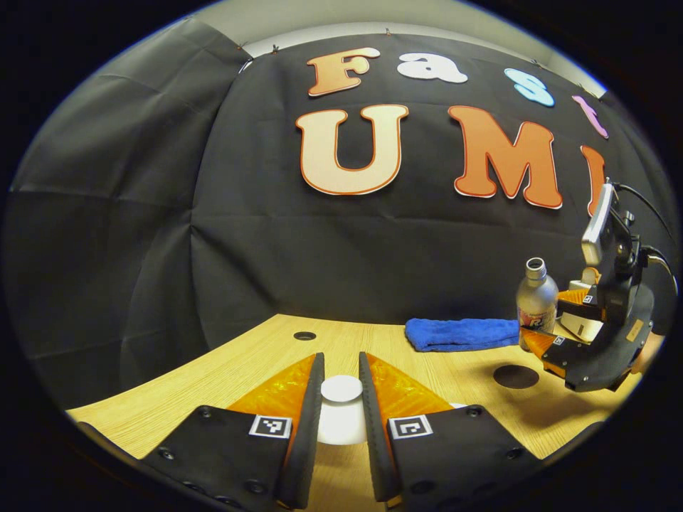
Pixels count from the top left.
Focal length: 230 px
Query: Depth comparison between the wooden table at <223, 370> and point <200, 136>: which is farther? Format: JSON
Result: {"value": "point <200, 136>"}
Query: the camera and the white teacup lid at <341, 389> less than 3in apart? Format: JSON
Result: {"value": false}
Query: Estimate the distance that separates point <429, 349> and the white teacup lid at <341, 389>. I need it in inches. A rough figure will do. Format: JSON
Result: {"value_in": 17}
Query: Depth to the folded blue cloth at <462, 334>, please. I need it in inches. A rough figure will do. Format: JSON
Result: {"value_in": 18}
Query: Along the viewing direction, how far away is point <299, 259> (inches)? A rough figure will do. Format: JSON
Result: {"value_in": 26}
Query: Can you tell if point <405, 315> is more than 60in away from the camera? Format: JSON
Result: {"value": false}
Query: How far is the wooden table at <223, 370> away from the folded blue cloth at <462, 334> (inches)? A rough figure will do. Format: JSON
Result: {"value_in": 21}
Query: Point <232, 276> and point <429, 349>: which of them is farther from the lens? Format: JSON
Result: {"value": "point <232, 276>"}
